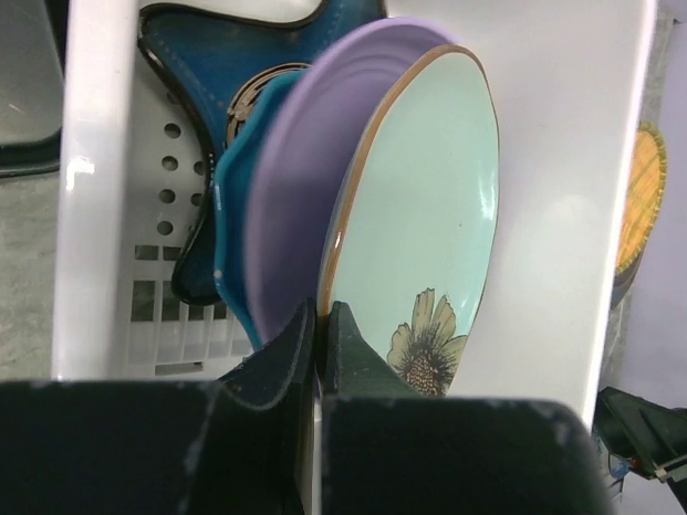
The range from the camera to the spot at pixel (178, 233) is 256 millimetres.
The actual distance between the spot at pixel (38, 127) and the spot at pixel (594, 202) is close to 315 millimetres.
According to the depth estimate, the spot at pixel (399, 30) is 194 millimetres from the camera.
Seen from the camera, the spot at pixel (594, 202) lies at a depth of 259 millimetres.
